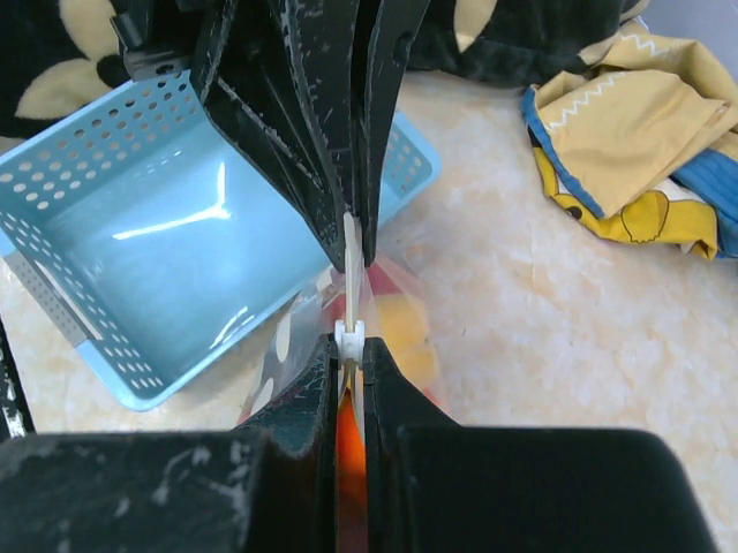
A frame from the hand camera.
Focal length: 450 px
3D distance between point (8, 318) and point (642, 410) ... 575 millimeters
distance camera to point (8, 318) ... 367 millimeters
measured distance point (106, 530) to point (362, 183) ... 127 millimeters
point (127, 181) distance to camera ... 406 millimeters
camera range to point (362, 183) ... 146 millimeters
